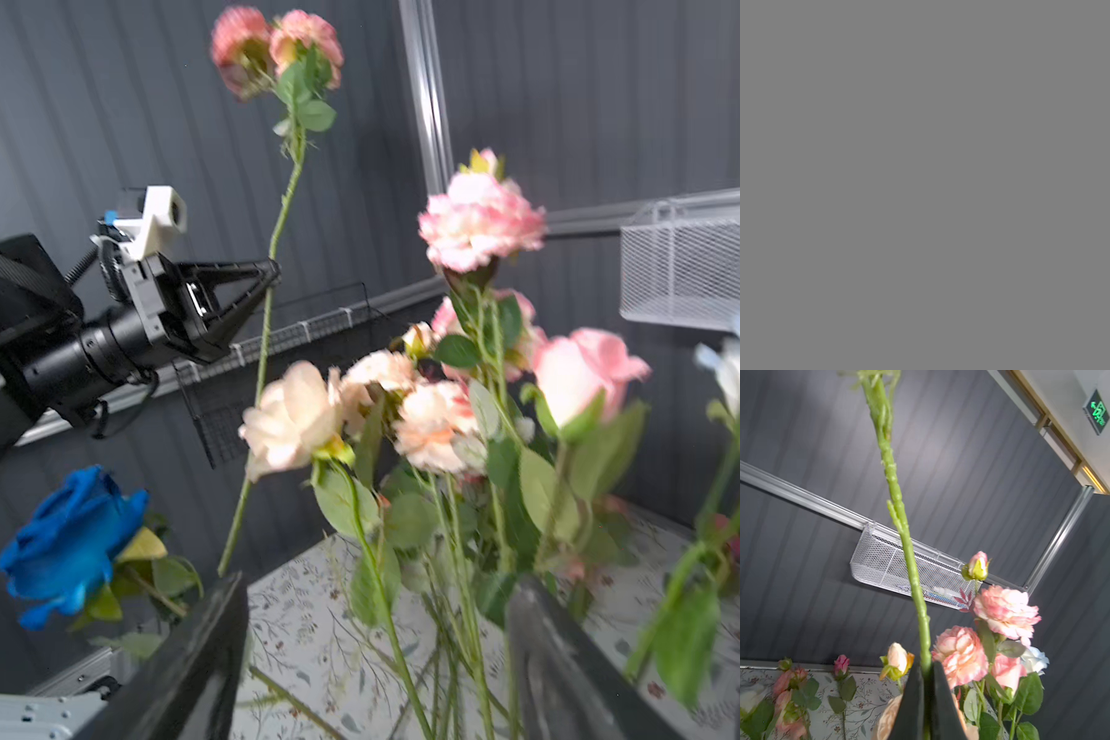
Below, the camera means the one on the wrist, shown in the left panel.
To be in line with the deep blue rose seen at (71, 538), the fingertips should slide 13.7 centimeters to the left.
